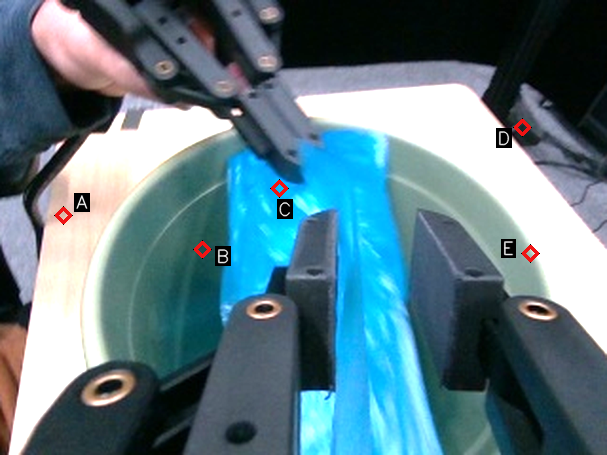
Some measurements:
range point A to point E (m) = 0.449
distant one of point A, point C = point A
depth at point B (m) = 0.266
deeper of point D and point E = point D
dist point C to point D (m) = 1.645
